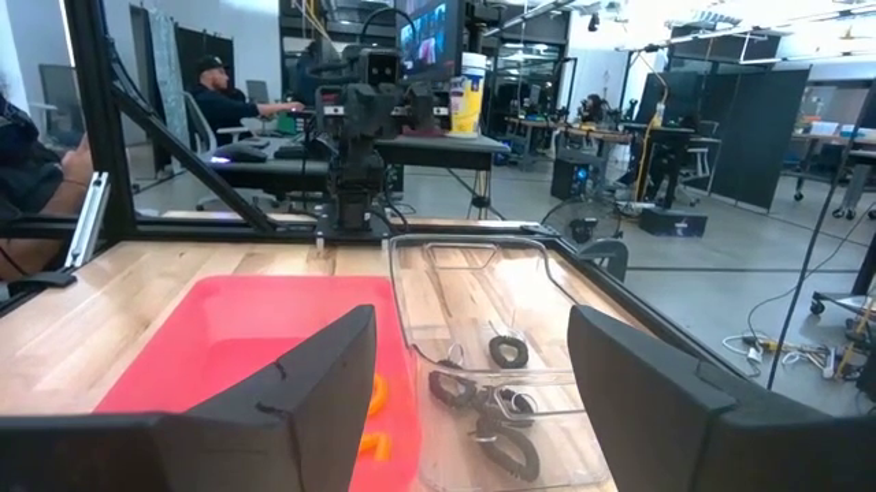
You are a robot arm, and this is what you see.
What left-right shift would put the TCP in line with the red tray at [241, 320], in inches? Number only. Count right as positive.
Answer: -8
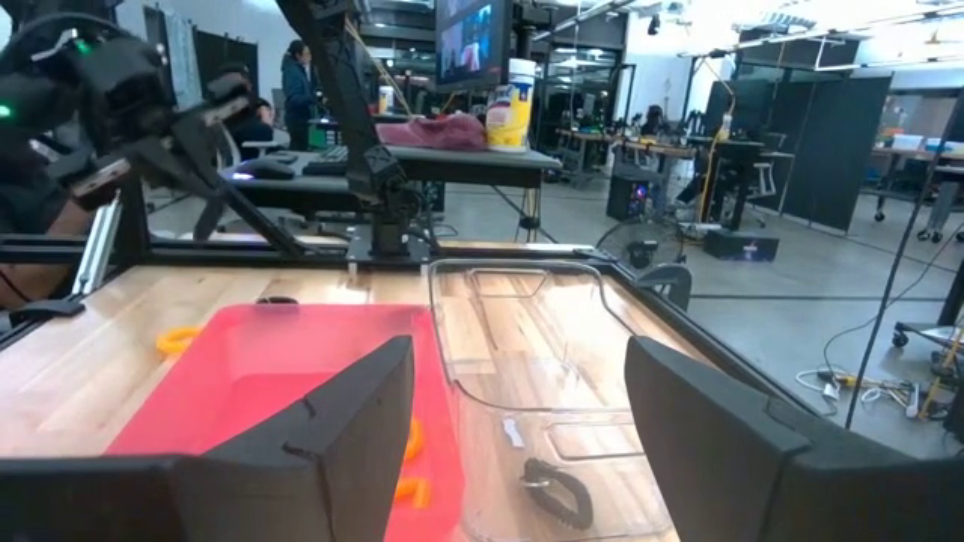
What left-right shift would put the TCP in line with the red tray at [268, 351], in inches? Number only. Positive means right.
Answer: -8
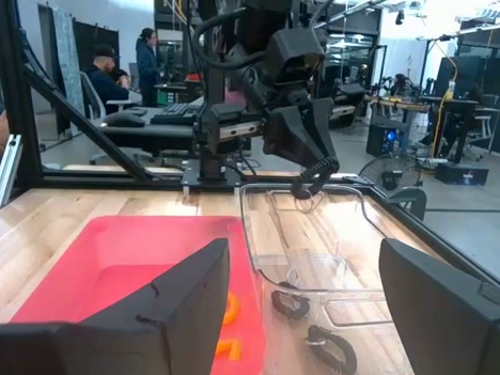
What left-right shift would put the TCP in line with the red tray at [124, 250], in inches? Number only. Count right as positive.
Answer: -8
